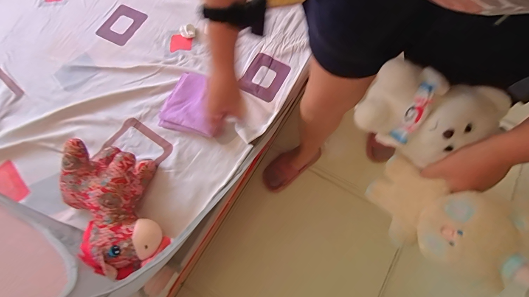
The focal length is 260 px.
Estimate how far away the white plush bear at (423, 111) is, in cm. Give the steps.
Opposite edges: (369, 86), (499, 131)
Actual span ≈ 23.1 cm
Span in pixels = √((499 − 369)² + (131 − 86)²) = 138 px
Depth = focal length × actual span ÷ span in pixels = 260 × 23.1 ÷ 138 = 43.5 cm
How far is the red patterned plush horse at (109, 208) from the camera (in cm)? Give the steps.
Opposite edges: (116, 146), (117, 280)
Actual span ≈ 30.8 cm
Span in pixels = √((117 − 116)² + (280 − 146)²) = 134 px
Depth = focal length × actual span ÷ span in pixels = 260 × 30.8 ÷ 134 = 59.8 cm
